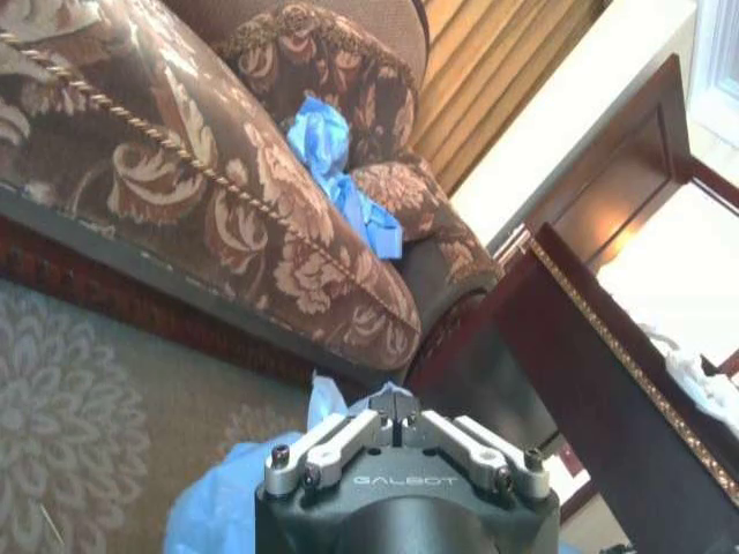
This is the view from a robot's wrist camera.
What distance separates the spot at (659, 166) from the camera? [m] approximately 2.646 m
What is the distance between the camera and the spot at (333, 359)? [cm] approximately 122.7 cm
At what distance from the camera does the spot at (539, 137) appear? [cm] approximately 259.2 cm
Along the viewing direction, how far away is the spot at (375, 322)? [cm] approximately 110.0 cm
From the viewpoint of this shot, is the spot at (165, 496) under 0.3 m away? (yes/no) no
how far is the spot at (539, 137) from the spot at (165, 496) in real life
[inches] approximately 104.0 in
